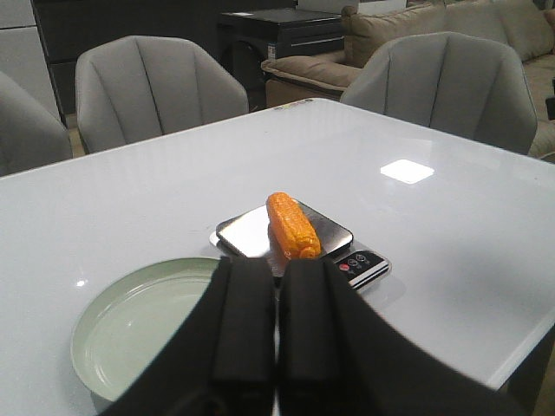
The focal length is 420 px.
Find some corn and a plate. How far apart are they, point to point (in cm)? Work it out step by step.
Corn: pixel (291, 227), depth ≈ 48.5 cm
Plate: pixel (126, 325), depth ≈ 44.7 cm
Offset across the image ≈ 20.0 cm
Depth offset = 48.5 - 44.7 = 3.8 cm
Straight-line distance = √(offset across the image² + depth offset²) = √(20.0² + 3.8²) = 20.4 cm
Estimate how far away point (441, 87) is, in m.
1.225
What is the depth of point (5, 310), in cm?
48.0
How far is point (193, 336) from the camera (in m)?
0.080
